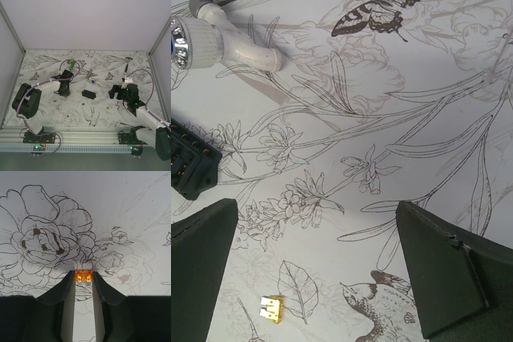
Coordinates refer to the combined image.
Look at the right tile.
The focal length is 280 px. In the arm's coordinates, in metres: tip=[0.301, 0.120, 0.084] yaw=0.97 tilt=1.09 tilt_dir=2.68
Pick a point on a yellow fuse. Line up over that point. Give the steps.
Yellow fuse: pixel (272, 308)
Where the gripper would land: (340, 213)
Gap right in the image: about -0.057 m
Gap up in the image: about -0.076 m
Image right, in the arm's axes = (cos(yaw), sin(yaw)) = (cos(0.97), sin(0.97)) = (0.565, 0.825)
Image up, in the arm's axes = (-sin(yaw), cos(yaw)) = (-0.825, 0.565)
Move = gap right * image right + gap up * image up = -0.057 * (0.565, 0.825) + (-0.076) * (-0.825, 0.565) = (0.030, -0.090) m
Goal = tip + move = (0.301, 0.120) + (0.030, -0.090) = (0.331, 0.030) m
Length of the move = sqrt(0.030^2 + (-0.090)^2) = 0.095 m
Lined up before moving (within 0.02 m)? 0.095 >= 0.02, so no
